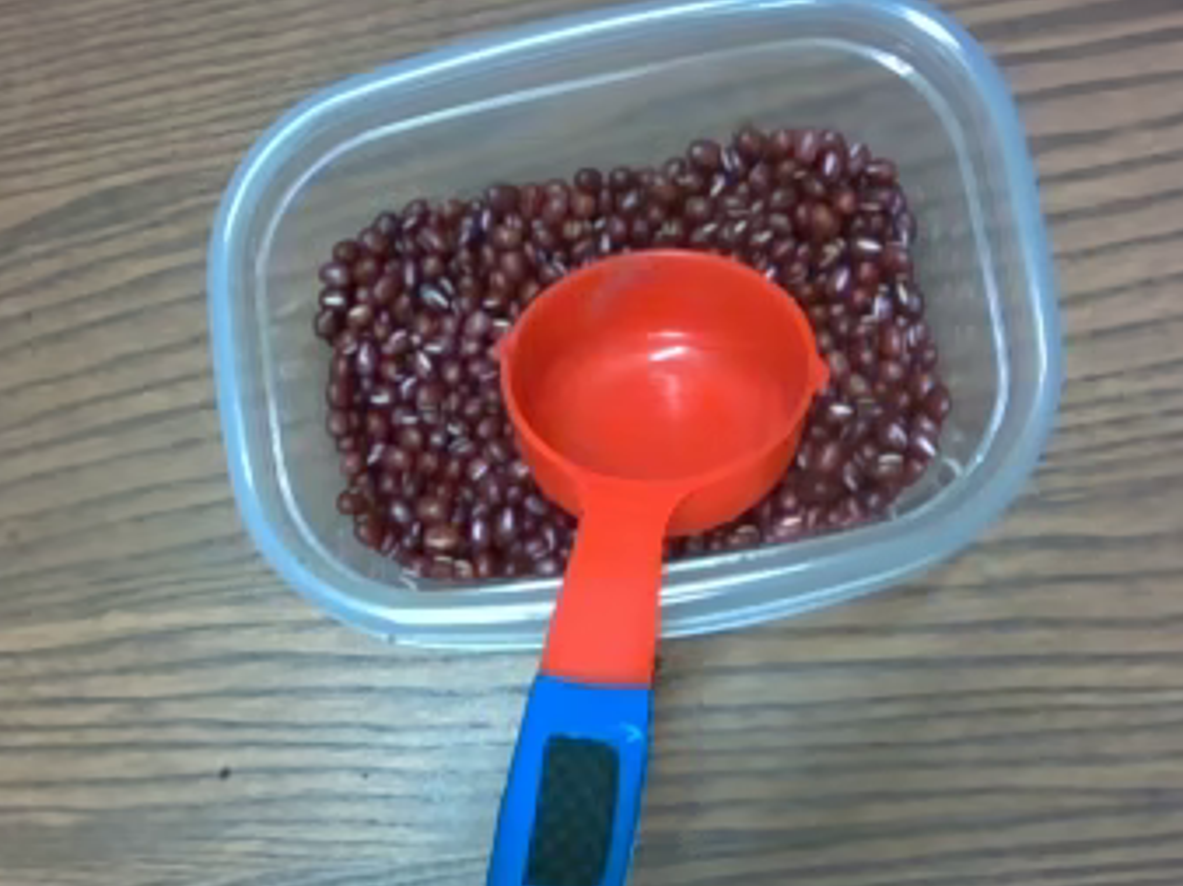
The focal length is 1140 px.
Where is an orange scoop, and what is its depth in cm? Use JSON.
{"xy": [663, 362], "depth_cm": 25.8}
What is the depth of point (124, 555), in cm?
30.9
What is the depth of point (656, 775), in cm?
28.2
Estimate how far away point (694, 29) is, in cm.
21.8
